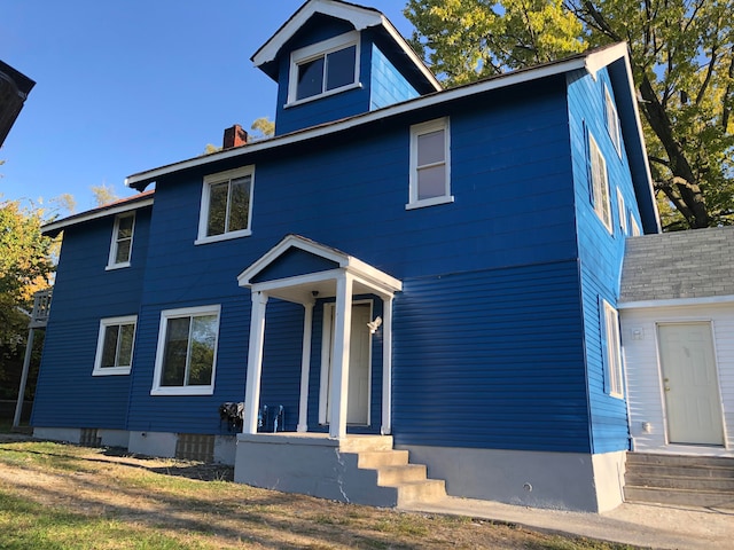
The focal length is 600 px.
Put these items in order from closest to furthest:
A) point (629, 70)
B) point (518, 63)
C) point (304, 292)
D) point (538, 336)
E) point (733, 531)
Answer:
1. point (733, 531)
2. point (538, 336)
3. point (304, 292)
4. point (629, 70)
5. point (518, 63)

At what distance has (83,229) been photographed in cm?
1534

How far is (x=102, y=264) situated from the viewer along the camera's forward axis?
14.7 metres

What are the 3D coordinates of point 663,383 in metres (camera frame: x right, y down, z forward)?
(4.89, 1.79, 9.84)

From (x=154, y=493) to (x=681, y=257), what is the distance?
31.7 feet

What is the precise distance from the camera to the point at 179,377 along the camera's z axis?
11586 millimetres

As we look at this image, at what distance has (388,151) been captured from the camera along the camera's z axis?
10109mm

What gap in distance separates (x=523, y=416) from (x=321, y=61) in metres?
8.52

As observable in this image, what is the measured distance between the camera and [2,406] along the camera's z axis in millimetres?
21453

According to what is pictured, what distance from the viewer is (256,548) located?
192 inches

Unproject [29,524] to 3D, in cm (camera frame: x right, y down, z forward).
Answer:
(-284, 210, 503)

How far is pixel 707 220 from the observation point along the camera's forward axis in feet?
68.8

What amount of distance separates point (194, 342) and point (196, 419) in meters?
1.49

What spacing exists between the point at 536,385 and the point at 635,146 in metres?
9.37

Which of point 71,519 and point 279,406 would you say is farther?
point 279,406

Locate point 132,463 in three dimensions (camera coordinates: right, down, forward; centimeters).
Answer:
(-387, 311, 986)

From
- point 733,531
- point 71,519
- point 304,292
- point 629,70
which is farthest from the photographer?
point 629,70

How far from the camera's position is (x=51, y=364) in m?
14.8

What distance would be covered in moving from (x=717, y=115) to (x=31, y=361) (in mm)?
27549

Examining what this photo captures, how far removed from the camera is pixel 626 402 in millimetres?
9891

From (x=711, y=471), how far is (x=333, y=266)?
618 cm

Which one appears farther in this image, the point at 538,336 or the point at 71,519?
the point at 538,336
